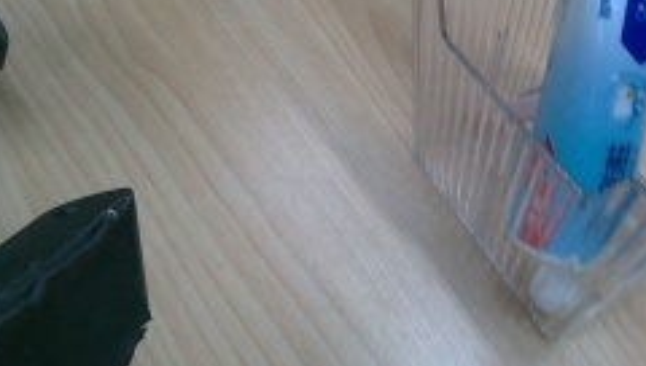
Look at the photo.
Depth comparison of the spot at (442, 71) and the spot at (125, 141): the farther is the spot at (125, 141).
From where the picture was taken, the spot at (157, 55) is about 294 millimetres away.
The distance between the lens and the spot at (477, 187) is 201 millimetres.
The spot at (612, 157) appears at a camera distance of 168 millimetres.
The spot at (566, 41) is at a depth of 167 millimetres.
The distance of the spot at (585, 33) from the spot at (566, 41) is about 7 millimetres.
